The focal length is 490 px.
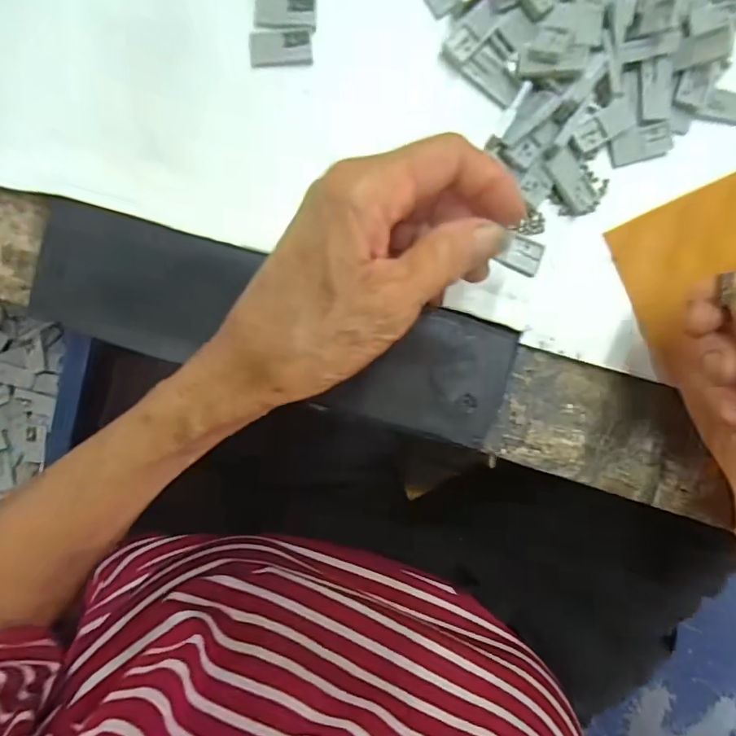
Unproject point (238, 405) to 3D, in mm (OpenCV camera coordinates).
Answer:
(-42, 12, 160)

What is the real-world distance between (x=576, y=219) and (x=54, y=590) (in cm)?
28.3

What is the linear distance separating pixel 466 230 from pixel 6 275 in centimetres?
20.5

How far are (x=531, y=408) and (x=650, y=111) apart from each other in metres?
0.15

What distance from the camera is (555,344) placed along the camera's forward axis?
0.24m

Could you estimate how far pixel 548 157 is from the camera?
22.7cm

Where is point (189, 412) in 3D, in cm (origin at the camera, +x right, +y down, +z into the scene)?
(-5.8, 1.4, 16.1)

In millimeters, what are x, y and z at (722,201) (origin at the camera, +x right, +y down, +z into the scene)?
(171, -80, 238)

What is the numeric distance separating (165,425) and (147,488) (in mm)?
41

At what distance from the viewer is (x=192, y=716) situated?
181 millimetres

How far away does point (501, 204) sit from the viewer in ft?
0.59

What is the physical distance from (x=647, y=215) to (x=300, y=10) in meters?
0.18

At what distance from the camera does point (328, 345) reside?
0.15 meters

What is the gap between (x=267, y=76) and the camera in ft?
0.74

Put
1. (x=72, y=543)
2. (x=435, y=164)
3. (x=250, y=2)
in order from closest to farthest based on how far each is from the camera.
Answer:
(x=435, y=164) < (x=72, y=543) < (x=250, y=2)

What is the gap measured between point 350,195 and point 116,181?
4.95 inches

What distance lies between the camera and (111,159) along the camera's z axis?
0.706 ft

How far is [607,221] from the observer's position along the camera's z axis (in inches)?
9.18

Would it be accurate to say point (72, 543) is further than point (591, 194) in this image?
No

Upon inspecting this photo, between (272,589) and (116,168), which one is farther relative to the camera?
(272,589)

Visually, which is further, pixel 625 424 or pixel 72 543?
pixel 625 424

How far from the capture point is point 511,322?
0.23m

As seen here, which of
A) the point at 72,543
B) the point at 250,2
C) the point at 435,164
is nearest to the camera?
the point at 435,164
